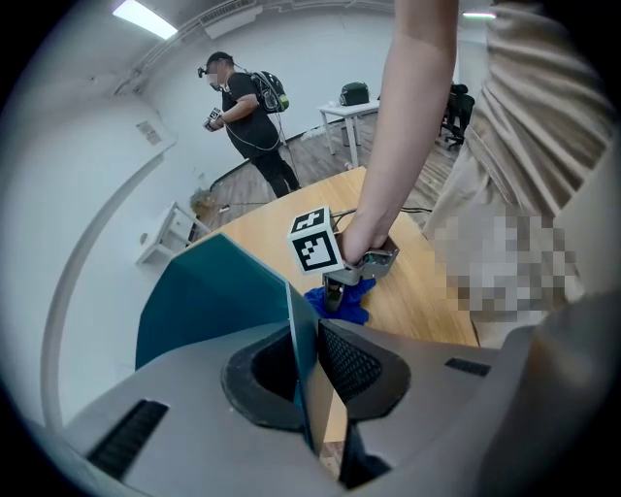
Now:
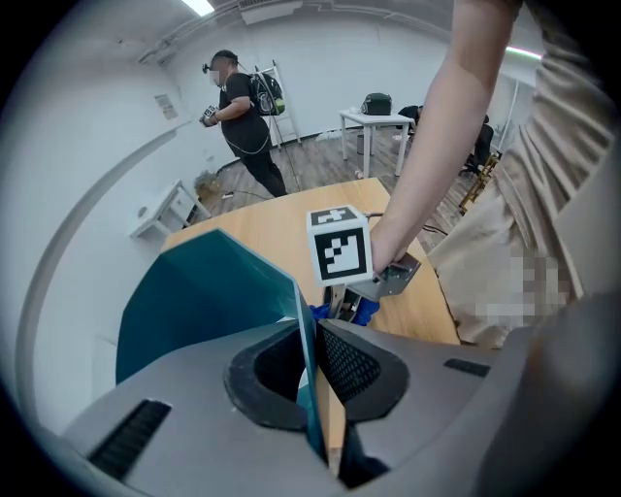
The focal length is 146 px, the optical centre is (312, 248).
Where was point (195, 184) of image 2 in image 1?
[191, 203]
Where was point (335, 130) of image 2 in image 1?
[318, 127]
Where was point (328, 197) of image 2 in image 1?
[318, 193]
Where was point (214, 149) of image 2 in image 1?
[204, 166]
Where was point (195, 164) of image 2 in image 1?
[186, 184]
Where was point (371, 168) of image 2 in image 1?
[359, 158]
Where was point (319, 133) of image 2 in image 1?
[303, 132]
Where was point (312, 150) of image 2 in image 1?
[299, 151]
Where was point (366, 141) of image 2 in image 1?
[350, 132]
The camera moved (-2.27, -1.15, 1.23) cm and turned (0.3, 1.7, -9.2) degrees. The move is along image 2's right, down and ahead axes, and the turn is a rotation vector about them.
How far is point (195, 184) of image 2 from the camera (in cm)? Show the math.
Same point in image 1: (191, 203)
Lens distortion: too large to triangulate
Depth by eye ≈ 235.9 cm
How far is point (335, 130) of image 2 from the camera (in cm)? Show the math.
Same point in image 1: (318, 127)
Lens distortion: too large to triangulate
Depth by eye ≈ 318.4 cm
